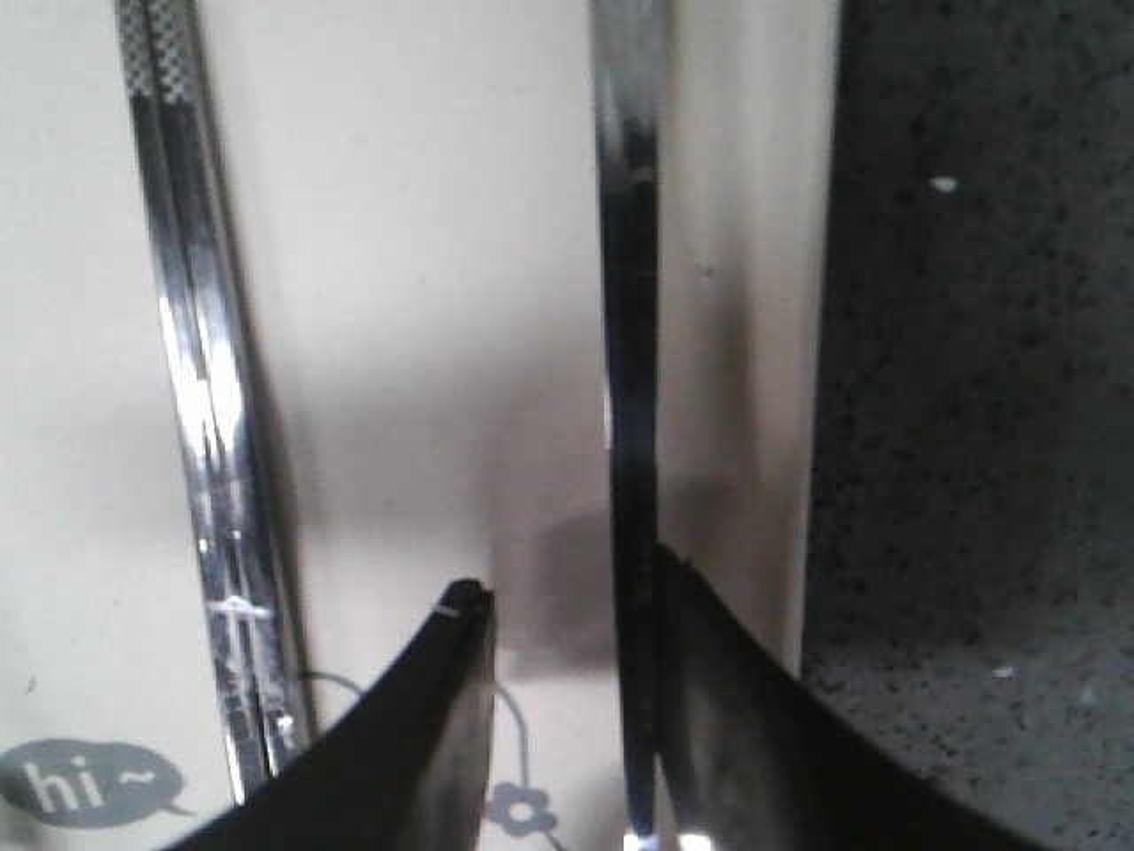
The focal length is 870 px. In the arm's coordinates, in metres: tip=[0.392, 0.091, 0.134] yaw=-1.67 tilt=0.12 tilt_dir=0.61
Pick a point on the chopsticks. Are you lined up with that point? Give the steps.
Chopsticks: at (204, 410)
Spot straight below the gripper: (590, 592)
Error right in the picture: about -0.053 m
Error up in the picture: about 0.030 m
Picture right, in the arm's axes = (cos(yaw), sin(yaw)) = (cos(-1.67), sin(-1.67)) = (-0.099, -0.995)
Picture up, in the arm's axes = (-sin(yaw), cos(yaw)) = (0.995, -0.099)
Move = error right * picture right + error up * picture up = -0.053 * (-0.099, -0.995) + 0.030 * (0.995, -0.099) = (0.035, 0.050) m
Target = tip + move = (0.392, 0.091) + (0.035, 0.050) = (0.427, 0.141) m
Length of the move = sqrt(0.035^2 + 0.050^2) = 0.061 m
Lined up (within 0.02 m)? 0.061 >= 0.02, so no
